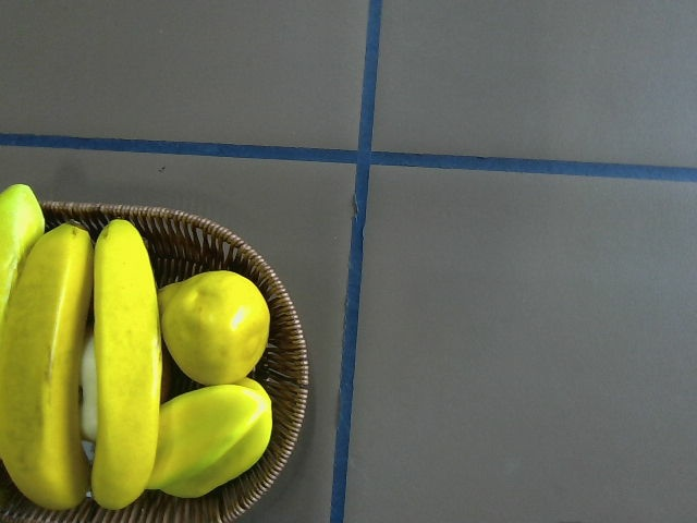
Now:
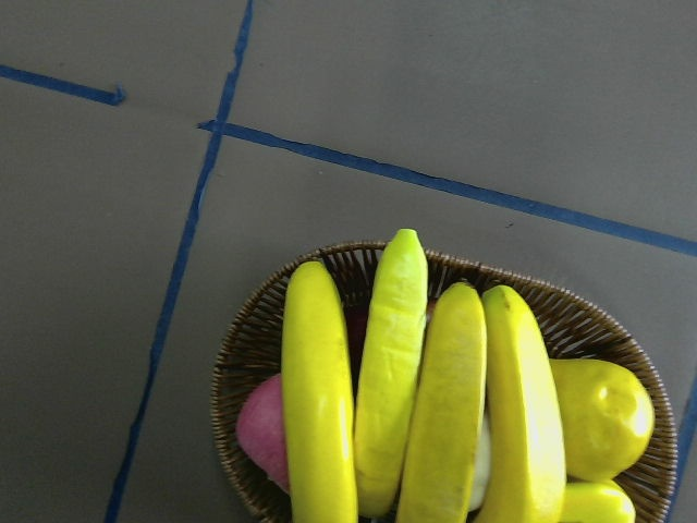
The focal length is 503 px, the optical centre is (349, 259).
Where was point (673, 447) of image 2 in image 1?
[299, 338]
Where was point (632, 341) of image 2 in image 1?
[244, 247]
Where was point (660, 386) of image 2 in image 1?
[278, 283]
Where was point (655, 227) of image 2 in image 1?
[288, 143]
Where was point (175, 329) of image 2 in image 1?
out of view
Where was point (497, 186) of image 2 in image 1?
[144, 135]
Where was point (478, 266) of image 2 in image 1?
[99, 207]
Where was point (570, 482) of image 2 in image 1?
[198, 389]
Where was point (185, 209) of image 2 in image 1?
out of view
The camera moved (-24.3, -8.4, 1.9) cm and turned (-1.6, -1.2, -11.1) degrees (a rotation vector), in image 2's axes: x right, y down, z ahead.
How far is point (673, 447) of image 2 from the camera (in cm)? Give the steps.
Match in image 1: (299, 338)
Lens distortion: small
Corrected for the turn = (299, 338) rotated by (1.6, 1.2, 11.1) degrees = (297, 314)
Parallax in x = 297 - 673 = -376 px
Pixels from centre = 297 - 349 = -52 px
Depth = (focal length · move right - pixels from centre · move ahead) / parallax = (503 · (-24.3) - (-52) · 1.9) / (-376) = (-12222.9 - (-98.8)) / (-376) = -12124.1 / (-376) = 32.2 cm
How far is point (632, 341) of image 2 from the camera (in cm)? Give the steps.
Match in image 1: (244, 247)
Lens distortion: small
Corrected for the turn = (244, 247) rotated by (1.6, 1.2, 11.1) degrees = (260, 214)
Parallax in x = 260 - 632 = -372 px
Pixels from centre = 260 - 349 = -89 px
Depth = (focal length · move right - pixels from centre · move ahead) / parallax = (503 · (-24.3) - (-89) · 1.9) / (-372) = (-12222.9 - (-169.1)) / (-372) = -12053.8 / (-372) = 32.4 cm
